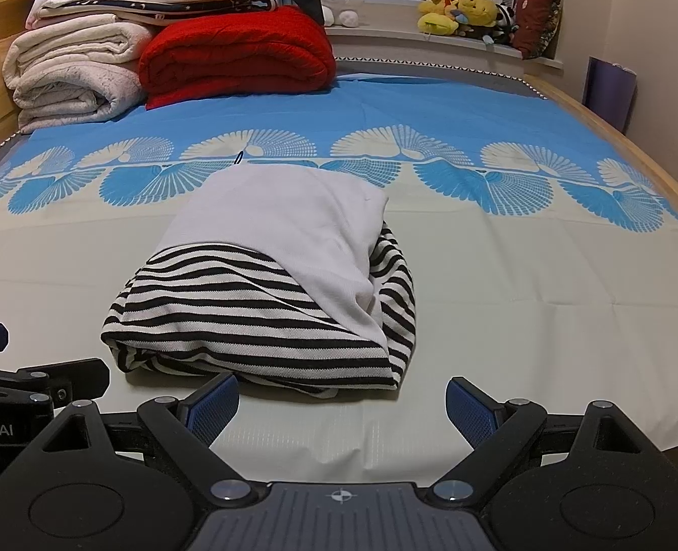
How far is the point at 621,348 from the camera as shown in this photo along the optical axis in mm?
341

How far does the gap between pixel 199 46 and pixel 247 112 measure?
10.43 inches

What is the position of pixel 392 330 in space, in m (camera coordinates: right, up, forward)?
(0.050, -0.050, 0.346)

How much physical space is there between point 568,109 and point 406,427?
4.061 ft

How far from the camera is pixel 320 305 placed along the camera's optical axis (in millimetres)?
335

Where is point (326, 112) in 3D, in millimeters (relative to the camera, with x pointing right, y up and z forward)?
(-32, 399, 865)

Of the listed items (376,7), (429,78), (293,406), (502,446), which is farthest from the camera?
(376,7)

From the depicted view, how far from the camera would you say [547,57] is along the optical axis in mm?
1239

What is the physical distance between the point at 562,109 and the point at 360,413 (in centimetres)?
123.8

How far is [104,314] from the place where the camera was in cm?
38.3

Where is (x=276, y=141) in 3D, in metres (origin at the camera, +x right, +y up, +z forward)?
(-0.127, 0.273, 0.733)

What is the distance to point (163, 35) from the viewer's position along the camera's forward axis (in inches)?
33.81

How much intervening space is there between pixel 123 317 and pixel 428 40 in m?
1.486

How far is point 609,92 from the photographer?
3.372ft

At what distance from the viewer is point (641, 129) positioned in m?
1.010

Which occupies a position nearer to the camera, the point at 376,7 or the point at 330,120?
the point at 330,120

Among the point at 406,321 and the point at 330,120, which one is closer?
the point at 406,321

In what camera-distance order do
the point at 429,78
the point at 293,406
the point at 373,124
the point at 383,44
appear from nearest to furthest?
the point at 293,406
the point at 373,124
the point at 429,78
the point at 383,44

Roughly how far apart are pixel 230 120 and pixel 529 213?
0.698 metres

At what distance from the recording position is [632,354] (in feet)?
1.093

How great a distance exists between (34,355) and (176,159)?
483 millimetres

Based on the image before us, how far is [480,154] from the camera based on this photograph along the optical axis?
0.702 m
